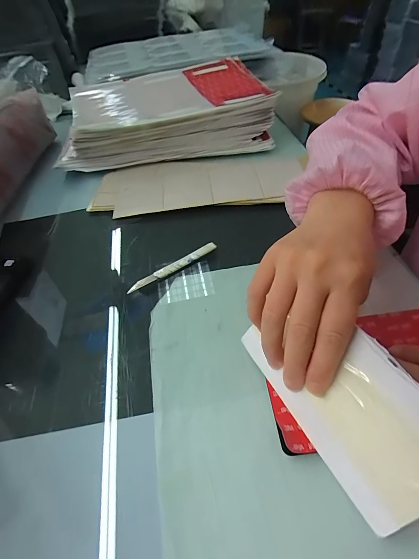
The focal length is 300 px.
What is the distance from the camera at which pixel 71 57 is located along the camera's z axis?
2.824 ft

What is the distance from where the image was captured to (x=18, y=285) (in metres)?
0.362

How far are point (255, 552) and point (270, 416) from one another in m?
0.079

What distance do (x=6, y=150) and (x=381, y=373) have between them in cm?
54.0

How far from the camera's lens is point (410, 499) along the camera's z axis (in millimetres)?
166

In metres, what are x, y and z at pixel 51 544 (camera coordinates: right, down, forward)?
(-0.149, 0.251, 0.287)

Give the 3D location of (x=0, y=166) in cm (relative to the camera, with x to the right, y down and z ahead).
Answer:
(-30.1, -16.3, 43.7)

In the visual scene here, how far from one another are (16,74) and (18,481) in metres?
0.573

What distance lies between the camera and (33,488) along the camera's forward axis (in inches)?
12.24

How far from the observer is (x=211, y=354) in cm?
26.9

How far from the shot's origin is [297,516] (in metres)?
0.195

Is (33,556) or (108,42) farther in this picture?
(108,42)

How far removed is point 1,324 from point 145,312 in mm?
183

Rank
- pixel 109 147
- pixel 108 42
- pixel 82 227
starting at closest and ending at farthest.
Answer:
pixel 82 227
pixel 109 147
pixel 108 42

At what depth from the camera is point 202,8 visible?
1.850 metres

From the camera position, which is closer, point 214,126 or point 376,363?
point 376,363

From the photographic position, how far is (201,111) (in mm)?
443

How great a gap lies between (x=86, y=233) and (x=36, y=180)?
167mm

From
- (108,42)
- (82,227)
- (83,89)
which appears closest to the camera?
(82,227)

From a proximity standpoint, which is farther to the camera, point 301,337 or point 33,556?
point 33,556

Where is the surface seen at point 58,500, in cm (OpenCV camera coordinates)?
(-15.6, 22.8, 31.2)

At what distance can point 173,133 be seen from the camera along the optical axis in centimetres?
45.3

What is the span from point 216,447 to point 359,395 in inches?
4.17
